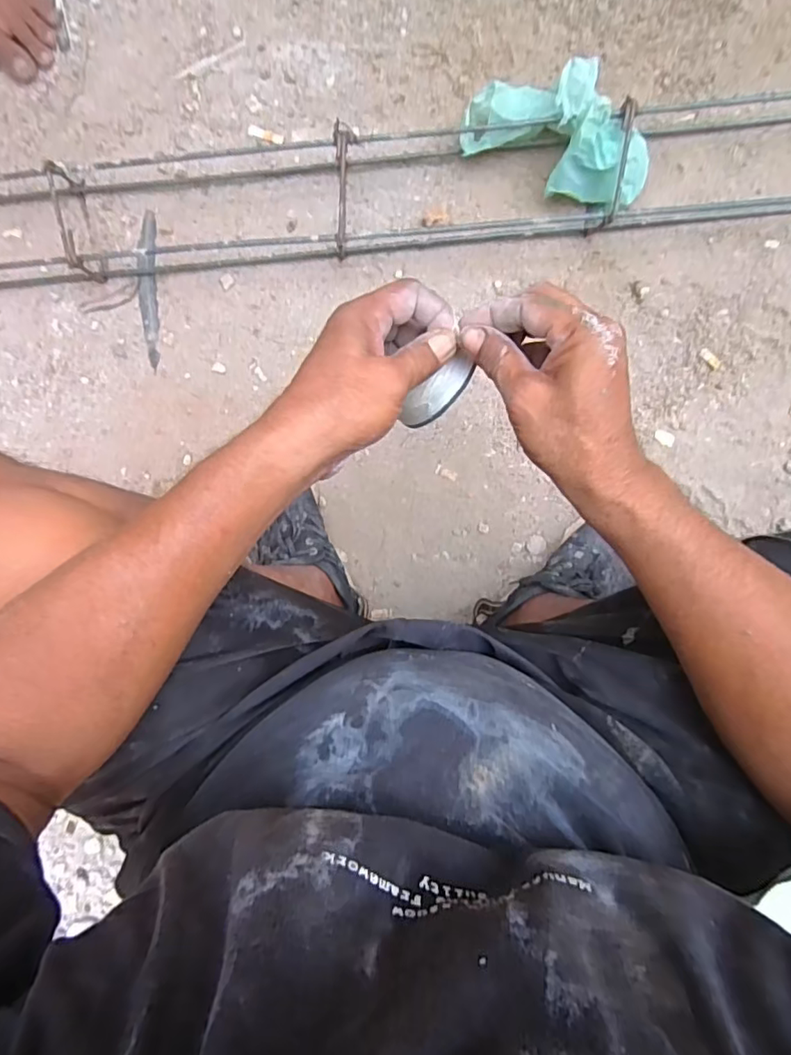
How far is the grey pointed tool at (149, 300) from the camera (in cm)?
69.0
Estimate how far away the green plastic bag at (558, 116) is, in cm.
60.2
